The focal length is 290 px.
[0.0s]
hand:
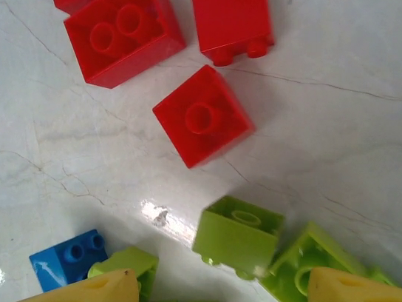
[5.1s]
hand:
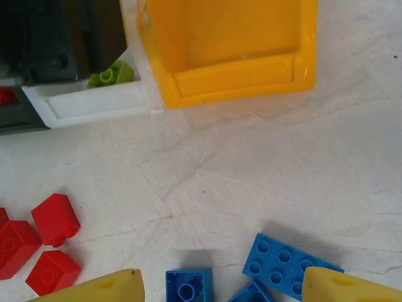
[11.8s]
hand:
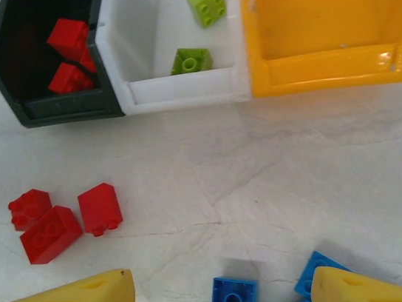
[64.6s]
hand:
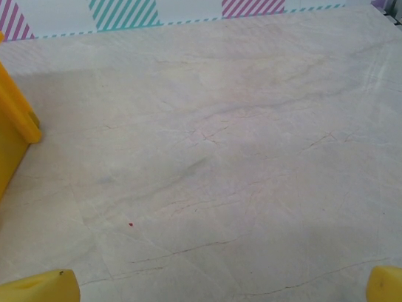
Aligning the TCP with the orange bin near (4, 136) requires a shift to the left.
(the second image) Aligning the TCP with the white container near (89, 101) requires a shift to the left.
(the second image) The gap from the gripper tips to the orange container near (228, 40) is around 23.7 cm.
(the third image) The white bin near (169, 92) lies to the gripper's left.
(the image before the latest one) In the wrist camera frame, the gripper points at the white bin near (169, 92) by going up.
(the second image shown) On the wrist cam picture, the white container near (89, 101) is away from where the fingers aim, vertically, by 2.1 cm up.
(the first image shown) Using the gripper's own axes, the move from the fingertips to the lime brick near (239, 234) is 0.7 cm right, 0.1 cm up and 2.4 cm forward.
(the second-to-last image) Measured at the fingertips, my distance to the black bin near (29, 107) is 29.9 cm.
